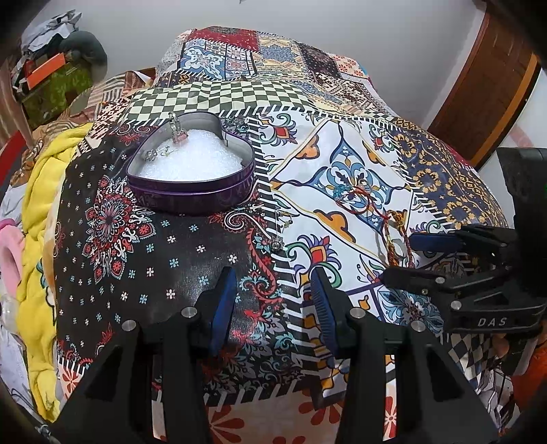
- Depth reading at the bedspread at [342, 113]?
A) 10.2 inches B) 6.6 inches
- A
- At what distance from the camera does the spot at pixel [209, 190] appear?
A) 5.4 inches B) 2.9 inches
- A
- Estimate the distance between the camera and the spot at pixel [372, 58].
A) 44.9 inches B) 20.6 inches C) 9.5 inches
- A
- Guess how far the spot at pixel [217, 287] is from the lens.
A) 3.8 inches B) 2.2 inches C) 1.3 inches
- A
